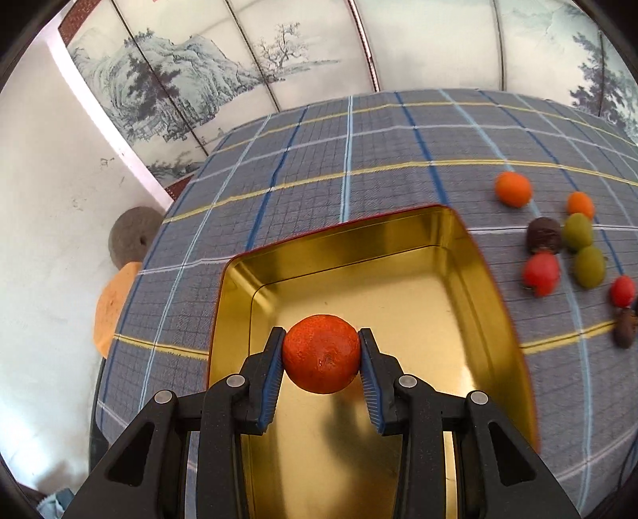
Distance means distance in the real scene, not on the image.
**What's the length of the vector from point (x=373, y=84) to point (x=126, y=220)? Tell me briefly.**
Roughly 147 centimetres in a straight line.

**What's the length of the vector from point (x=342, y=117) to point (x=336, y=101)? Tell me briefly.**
Roughly 12 centimetres in a straight line.

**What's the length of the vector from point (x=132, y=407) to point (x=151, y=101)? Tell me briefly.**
Roughly 140 centimetres in a straight line.

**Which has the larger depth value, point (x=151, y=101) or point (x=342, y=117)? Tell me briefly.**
Point (x=151, y=101), by depth.

